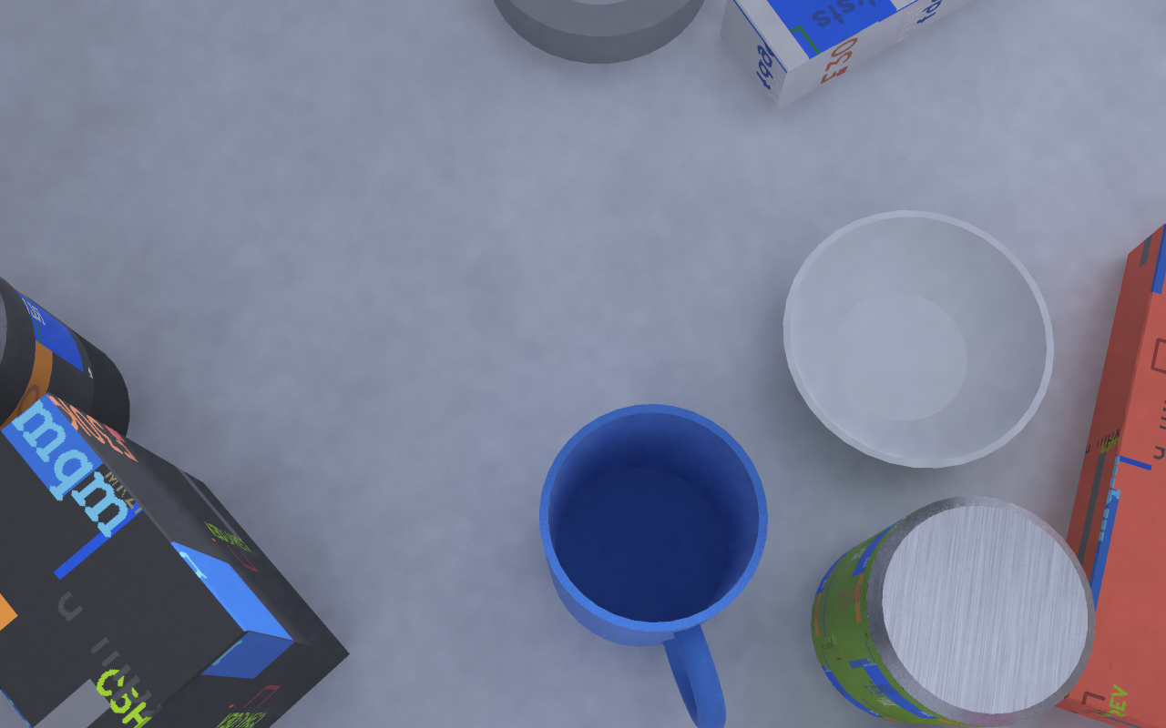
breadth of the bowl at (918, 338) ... 11 centimetres.
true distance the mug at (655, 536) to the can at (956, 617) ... 14 centimetres.
